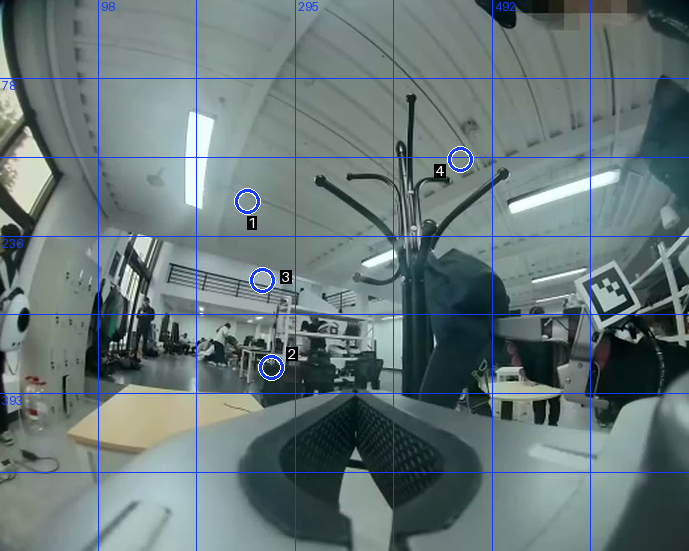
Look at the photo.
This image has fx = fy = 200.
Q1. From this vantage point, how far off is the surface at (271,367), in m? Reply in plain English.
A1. It's roughly 2.11 m from the lens.

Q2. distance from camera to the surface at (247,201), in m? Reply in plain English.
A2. 2.34 m, roughly.

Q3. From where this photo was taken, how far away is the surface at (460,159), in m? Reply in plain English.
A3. 1.58 m, roughly.

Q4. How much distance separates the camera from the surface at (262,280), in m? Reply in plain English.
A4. Approximately 5.28 m.

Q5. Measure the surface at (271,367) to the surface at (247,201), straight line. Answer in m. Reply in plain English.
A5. I'd say 2.06 m.

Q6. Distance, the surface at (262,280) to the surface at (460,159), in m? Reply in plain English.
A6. The distance is about 5.14 m.

